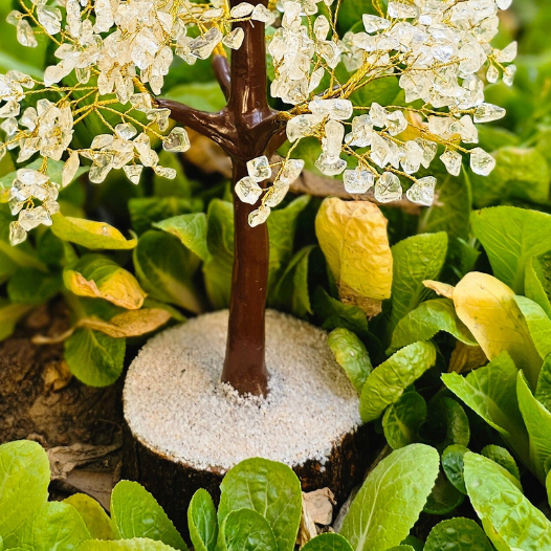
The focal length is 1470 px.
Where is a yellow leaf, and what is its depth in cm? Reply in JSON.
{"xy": [356, 251], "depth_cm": 47.3}
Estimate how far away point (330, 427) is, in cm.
45.8
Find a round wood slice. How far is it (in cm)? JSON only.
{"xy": [193, 479], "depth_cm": 44.5}
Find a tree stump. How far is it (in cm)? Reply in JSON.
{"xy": [234, 423], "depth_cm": 45.8}
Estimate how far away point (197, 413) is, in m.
0.46
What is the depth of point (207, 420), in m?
0.46
